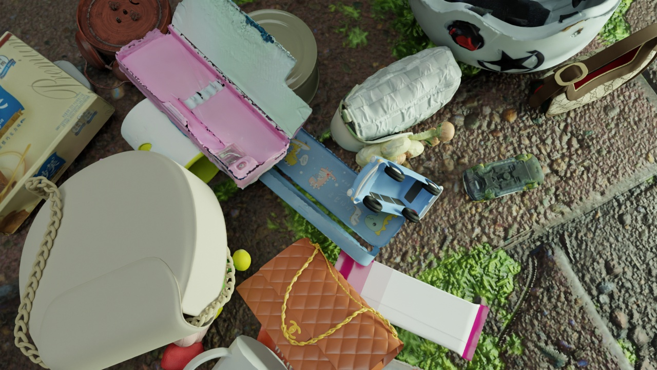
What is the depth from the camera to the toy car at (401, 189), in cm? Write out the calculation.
Opposite edges: (357, 175), (430, 207)
Real size across the line of sight ≈ 9.5 cm
Size in pixels = √((430 − 357)² + (207 − 175)²) = 80 px
Focal length ≈ 470 px
Depth = focal length × real size ÷ size in pixels = 470 × 9.5 ÷ 80 = 55.8 cm
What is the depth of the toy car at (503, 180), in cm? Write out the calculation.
Opposite edges: (464, 186), (541, 168)
Real size across the line of sight ≈ 10.4 cm
Size in pixels = √((541 − 464)² + (186 − 168)²) = 79 px
Depth = focal length × real size ÷ size in pixels = 470 × 10.4 ÷ 79 = 61.9 cm
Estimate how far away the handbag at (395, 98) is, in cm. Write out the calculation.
Opposite edges: (331, 136), (460, 68)
Real size across the line of sight ≈ 18.4 cm
Size in pixels = √((460 − 331)² + (136 − 68)²) = 146 px
Depth = focal length × real size ÷ size in pixels = 470 × 18.4 ÷ 146 = 59.2 cm
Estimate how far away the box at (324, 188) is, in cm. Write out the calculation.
Opposite edges: (284, 157), (386, 244)
Real size across the line of sight ≈ 17.2 cm
Size in pixels = √((386 − 284)² + (244 − 157)²) = 134 px
Depth = focal length × real size ÷ size in pixels = 470 × 17.2 ÷ 134 = 60.3 cm
